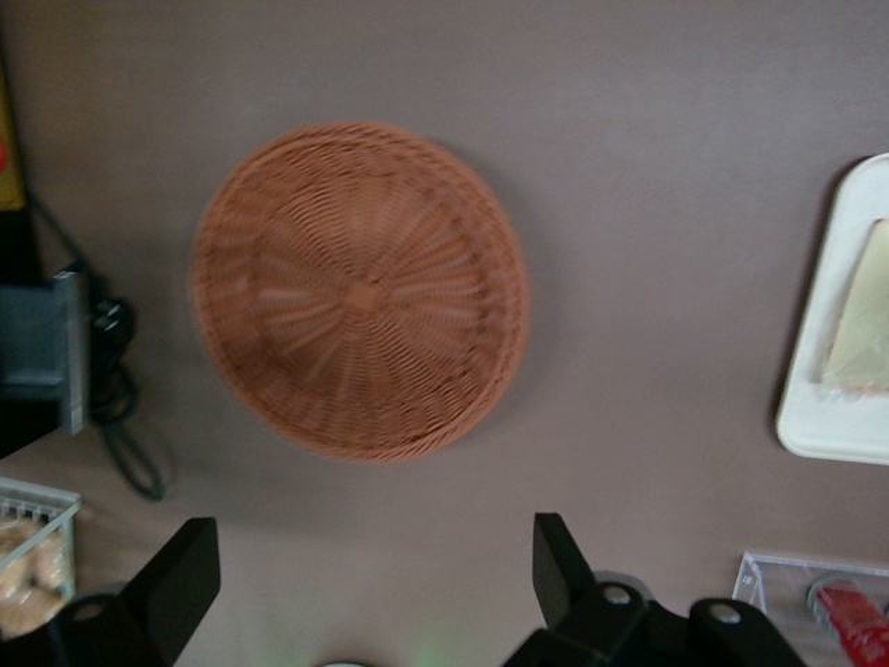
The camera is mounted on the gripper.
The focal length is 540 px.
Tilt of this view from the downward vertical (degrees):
18°
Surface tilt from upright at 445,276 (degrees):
88°
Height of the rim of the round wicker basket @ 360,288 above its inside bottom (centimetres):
4.6 cm
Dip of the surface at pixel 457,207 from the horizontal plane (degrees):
60°
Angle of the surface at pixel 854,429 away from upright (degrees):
89°
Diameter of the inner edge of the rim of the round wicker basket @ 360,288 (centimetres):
27.3 cm
